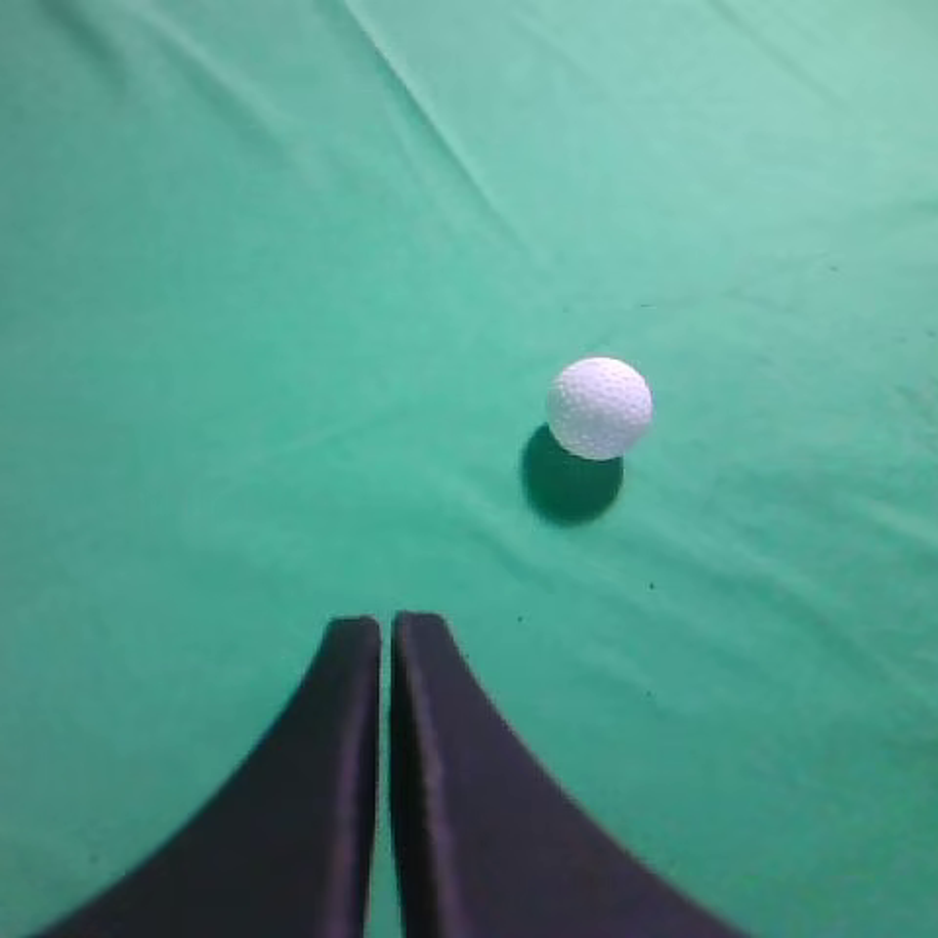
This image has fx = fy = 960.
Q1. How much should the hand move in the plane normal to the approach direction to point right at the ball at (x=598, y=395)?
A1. Right by 7.7 cm, then down by 3.8 cm.

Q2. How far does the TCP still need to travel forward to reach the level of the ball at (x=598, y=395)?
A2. 23.0 cm.

